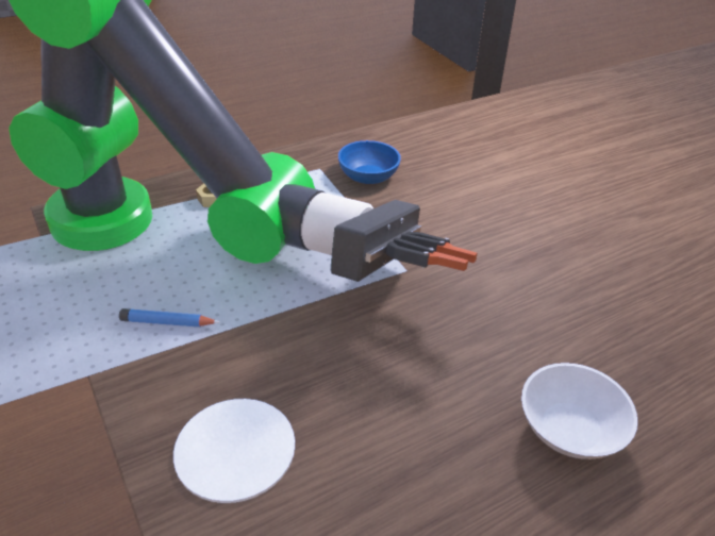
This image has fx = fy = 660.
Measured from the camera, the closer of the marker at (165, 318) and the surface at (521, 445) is the surface at (521, 445).
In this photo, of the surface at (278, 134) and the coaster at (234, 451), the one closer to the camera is the coaster at (234, 451).
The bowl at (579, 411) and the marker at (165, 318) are 42.9 cm apart.
